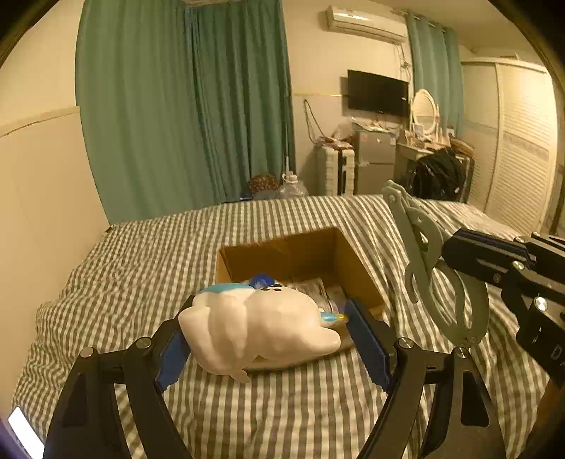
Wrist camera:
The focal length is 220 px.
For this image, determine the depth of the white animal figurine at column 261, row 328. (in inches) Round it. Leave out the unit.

3

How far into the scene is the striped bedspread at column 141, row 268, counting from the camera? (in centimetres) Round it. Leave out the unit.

47

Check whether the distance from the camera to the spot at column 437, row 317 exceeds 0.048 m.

yes

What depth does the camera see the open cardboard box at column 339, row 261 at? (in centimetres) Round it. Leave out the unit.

39

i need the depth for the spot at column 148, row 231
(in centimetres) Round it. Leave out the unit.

61

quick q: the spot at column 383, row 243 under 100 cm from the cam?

yes

